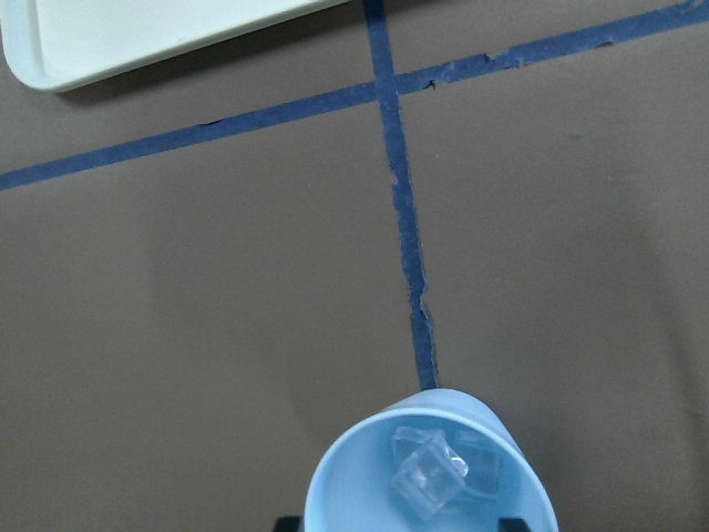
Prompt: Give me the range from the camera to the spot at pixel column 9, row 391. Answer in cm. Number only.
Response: 29.7

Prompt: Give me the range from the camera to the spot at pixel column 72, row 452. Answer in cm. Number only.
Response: 28.4

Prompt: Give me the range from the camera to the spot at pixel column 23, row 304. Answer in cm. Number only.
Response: 29.6

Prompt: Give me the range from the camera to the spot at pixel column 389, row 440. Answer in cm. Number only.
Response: 21.9

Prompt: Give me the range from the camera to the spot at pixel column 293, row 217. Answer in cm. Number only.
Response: 25.5

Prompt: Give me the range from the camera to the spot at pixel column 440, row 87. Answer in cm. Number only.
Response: 23.9

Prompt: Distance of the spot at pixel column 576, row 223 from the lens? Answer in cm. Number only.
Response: 22.2

